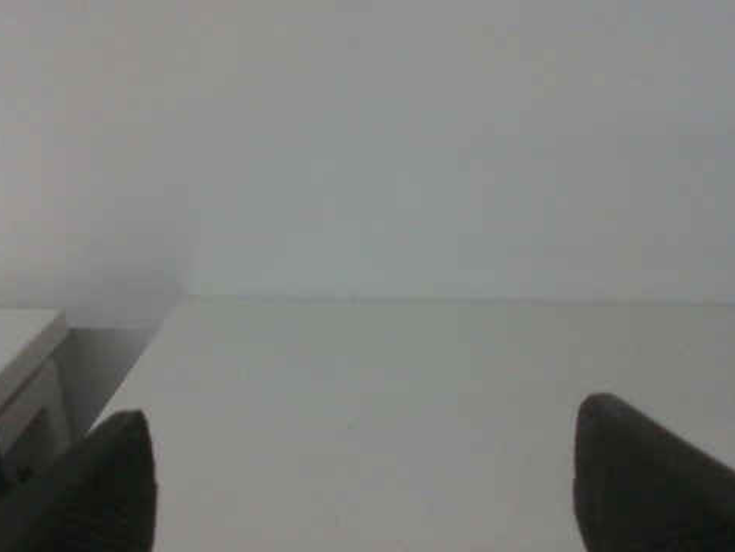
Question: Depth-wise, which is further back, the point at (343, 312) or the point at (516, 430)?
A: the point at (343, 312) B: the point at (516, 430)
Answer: A

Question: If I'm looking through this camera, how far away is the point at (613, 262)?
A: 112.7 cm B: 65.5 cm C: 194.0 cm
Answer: B

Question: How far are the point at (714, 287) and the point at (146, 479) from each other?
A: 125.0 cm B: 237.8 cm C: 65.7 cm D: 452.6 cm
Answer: C

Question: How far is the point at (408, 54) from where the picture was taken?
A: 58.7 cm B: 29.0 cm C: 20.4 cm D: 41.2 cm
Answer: A

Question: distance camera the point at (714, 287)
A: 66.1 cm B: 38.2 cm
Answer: A

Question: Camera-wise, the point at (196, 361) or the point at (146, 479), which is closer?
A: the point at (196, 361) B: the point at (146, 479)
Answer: B

